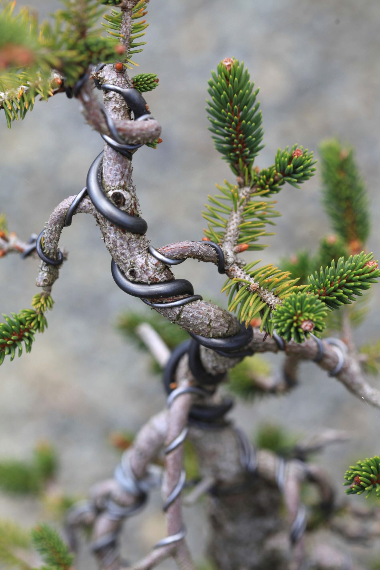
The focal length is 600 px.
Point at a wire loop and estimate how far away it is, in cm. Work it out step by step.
Position in the image: (44, 255)
Edge pixels: (37, 237), (57, 265)
Span in pixels = √((57 − 37)² + (265 − 237)²) = 34 px
True span ≈ 1.1 cm
Distance from the camera = focal length × true span ÷ span in pixels = 600 × 1.1 ÷ 34 = 19.4 cm
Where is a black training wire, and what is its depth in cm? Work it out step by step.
Position in the image: (153, 289)
Edge pixels: (76, 84), (221, 417)
Span in pixels = √((221 − 76)² + (417 − 84)²) = 363 px
True span ≈ 11.1 cm
Distance from the camera = focal length × true span ÷ span in pixels = 600 × 11.1 ÷ 363 = 18.3 cm
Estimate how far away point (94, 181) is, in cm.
17.9
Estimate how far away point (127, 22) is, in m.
0.178
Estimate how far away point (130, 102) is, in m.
0.177
